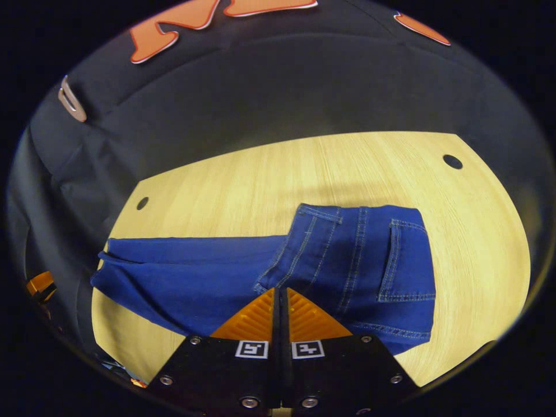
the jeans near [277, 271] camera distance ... 8 inches
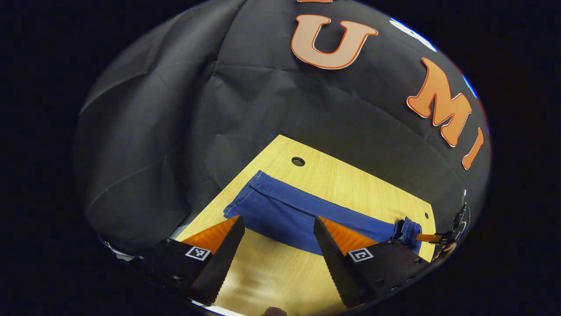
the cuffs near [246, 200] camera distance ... 14 inches
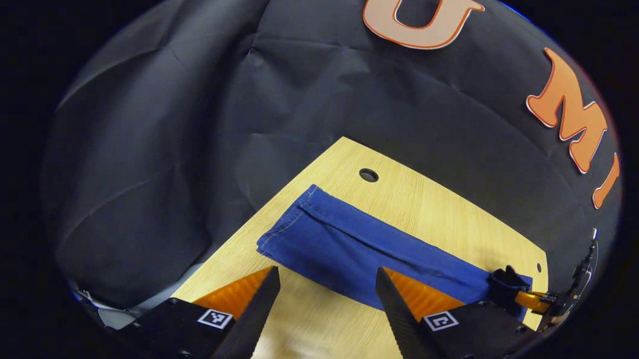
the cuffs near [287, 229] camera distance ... 14 inches
